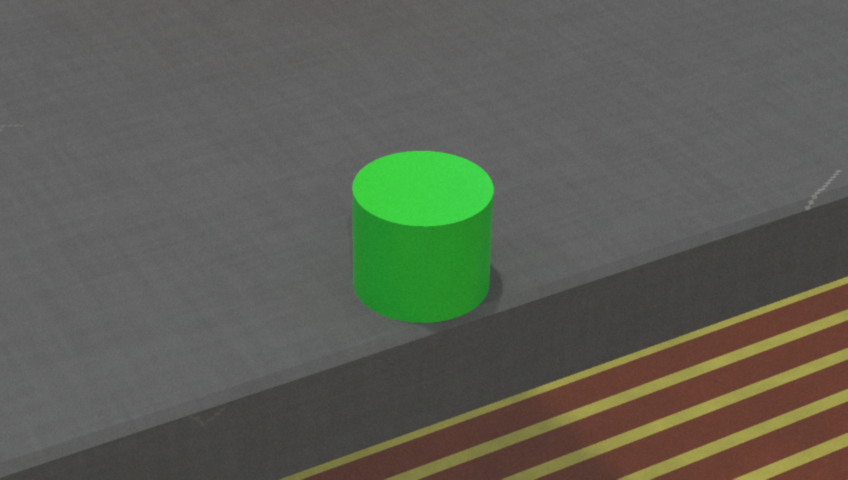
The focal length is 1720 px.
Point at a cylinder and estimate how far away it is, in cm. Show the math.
Position in the image: (422, 236)
Edges: (422, 151), (422, 322)
Span in the image = 322 − 151 = 171 px
Actual span ≈ 3.9 cm
Depth = focal length × actual span / span in the image = 1720 × 3.9 / 171 = 39.2 cm
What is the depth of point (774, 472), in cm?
156.0
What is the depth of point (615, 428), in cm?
160.8
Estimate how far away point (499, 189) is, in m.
0.42
